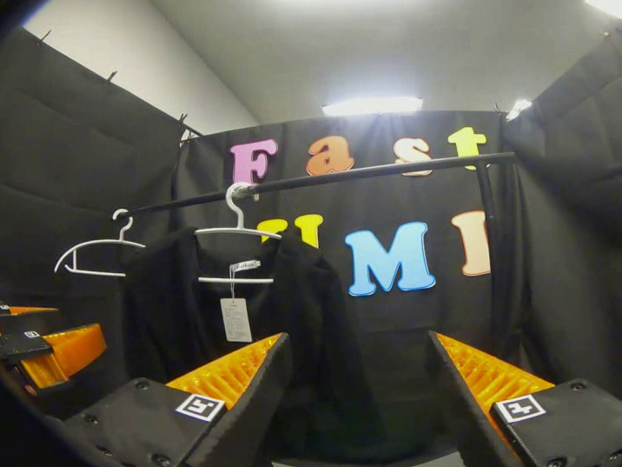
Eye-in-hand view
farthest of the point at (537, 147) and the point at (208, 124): The point at (208, 124).
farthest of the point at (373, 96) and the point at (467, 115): The point at (373, 96).
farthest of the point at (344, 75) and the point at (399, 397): The point at (344, 75).
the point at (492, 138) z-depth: 107 cm.
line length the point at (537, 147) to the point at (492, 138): 30 cm.
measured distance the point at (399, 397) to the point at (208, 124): 264 cm.
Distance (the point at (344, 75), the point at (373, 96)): 43 cm.
